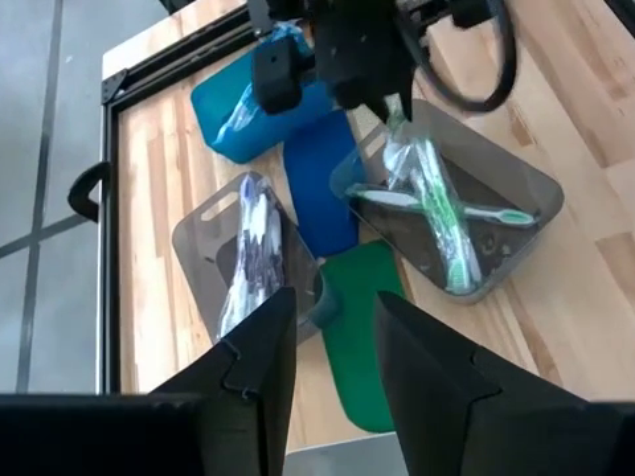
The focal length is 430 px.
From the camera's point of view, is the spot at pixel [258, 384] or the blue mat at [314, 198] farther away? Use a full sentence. Of the blue mat at [314, 198] and the spot at pixel [258, 384], the one with the larger depth is the blue mat at [314, 198].
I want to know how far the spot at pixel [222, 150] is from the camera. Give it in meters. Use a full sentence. The distance from the camera to the spot at pixel [222, 150] is 0.59 meters.
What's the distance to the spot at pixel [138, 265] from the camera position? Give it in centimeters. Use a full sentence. The camera sees the spot at pixel [138, 265] at a depth of 63 centimeters.
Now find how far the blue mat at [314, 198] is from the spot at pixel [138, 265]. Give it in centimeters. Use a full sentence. The real-world distance between the spot at pixel [138, 265] and the blue mat at [314, 198] is approximately 29 centimeters.
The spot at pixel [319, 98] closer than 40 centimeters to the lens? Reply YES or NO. NO.
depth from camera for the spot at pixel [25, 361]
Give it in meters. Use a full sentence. The distance from the camera to the spot at pixel [25, 361] is 1.80 meters.
